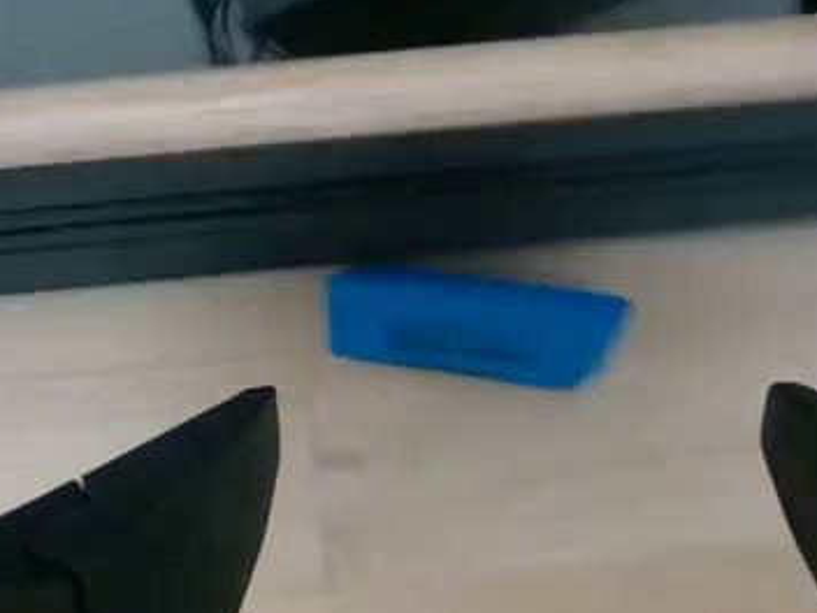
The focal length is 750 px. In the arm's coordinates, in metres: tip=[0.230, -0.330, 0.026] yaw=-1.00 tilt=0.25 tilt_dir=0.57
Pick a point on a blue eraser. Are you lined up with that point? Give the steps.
Blue eraser: at (479, 326)
Where the gripper would land: (505, 374)
Gap right in the picture ≈ -0.005 m
Gap up in the picture ≈ 0.009 m
Picture right, in the arm's axes = (cos(yaw), sin(yaw)) = (cos(-1.00), sin(-1.00)) = (0.540, -0.841)
Picture up, in the arm's axes = (-sin(yaw), cos(yaw)) = (0.841, 0.540)
Move = gap right · picture right + gap up · picture up = -0.005 · (0.540, -0.841) + 0.009 · (0.841, 0.540) = (0.005, 0.009) m
Goal = tip + move = (0.230, -0.330) + (0.005, 0.009) = (0.235, -0.321) m
Length of the move = √(0.005² + 0.009²) = 0.010 m
Lined up (within 0.02 m)? 0.010 < 0.02, so yes
